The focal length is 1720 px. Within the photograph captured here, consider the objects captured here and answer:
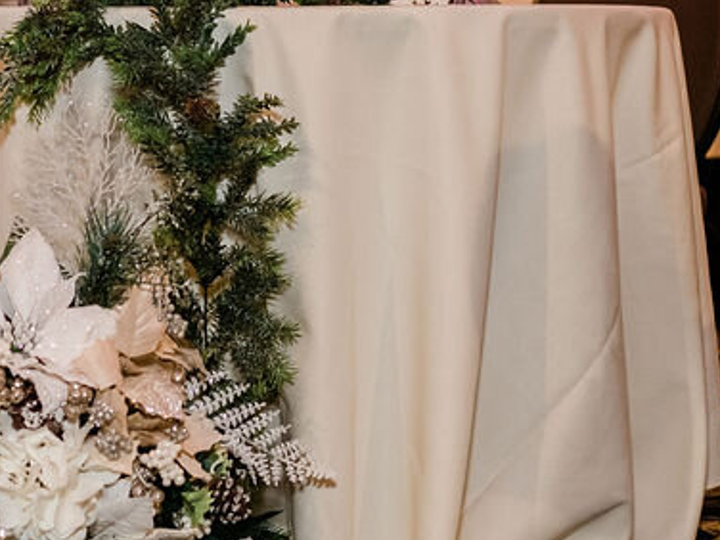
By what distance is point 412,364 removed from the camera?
1969 mm

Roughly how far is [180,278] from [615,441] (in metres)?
0.57

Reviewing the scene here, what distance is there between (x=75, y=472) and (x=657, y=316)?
35.3 inches

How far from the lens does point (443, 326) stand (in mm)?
1953

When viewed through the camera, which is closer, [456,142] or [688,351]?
[456,142]

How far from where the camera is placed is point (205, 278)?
1.95m

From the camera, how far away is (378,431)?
1.96 m

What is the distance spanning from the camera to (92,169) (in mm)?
1969

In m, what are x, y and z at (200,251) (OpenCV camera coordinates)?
(-0.18, -0.02, 1.94)

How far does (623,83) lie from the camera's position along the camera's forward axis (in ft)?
7.08

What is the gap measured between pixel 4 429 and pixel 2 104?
0.37 meters

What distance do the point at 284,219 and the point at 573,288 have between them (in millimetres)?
368

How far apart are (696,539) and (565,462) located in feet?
1.32

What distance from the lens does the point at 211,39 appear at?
6.31ft

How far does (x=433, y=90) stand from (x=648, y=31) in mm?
379

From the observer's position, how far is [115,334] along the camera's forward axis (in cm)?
177

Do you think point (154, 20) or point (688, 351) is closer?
point (154, 20)

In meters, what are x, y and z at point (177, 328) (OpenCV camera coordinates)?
(-0.20, 0.06, 1.90)

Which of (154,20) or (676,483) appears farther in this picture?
(676,483)

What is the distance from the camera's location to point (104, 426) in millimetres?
1720

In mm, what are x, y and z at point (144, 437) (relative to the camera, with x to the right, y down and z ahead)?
(-222, 172, 1775)
